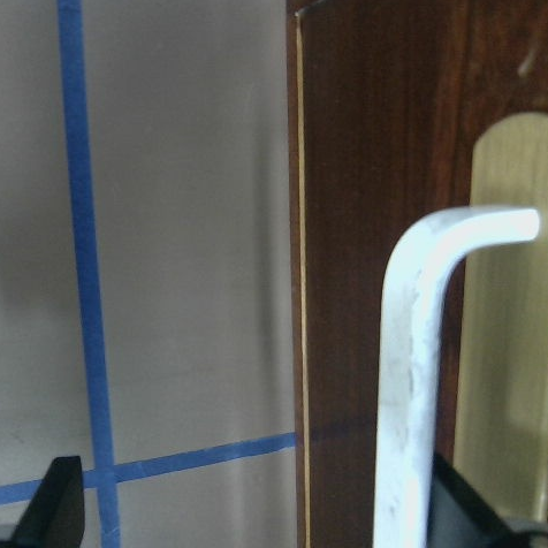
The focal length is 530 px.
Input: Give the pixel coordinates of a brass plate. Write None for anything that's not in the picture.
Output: (507, 340)
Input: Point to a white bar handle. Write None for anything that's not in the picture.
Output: (410, 375)
